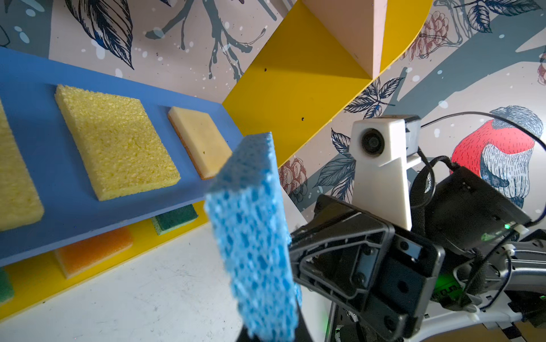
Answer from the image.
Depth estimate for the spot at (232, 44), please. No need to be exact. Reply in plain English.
It's about 61 cm away.
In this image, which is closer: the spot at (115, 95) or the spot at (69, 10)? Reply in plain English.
Going with the spot at (115, 95).
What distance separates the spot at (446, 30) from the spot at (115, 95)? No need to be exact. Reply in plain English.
I'd say 78 cm.
